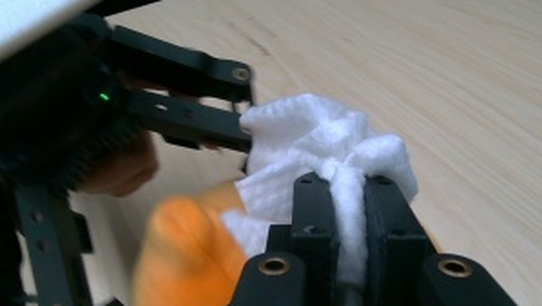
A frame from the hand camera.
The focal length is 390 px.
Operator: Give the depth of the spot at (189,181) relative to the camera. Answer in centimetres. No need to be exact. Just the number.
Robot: 29
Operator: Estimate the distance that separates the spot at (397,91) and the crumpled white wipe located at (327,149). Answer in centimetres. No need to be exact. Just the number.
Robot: 26
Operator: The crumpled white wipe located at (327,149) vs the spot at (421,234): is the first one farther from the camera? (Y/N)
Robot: Y.
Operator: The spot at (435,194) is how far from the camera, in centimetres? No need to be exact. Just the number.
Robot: 26
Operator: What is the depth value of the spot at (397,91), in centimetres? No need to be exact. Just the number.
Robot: 34
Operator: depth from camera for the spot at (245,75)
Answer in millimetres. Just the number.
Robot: 157
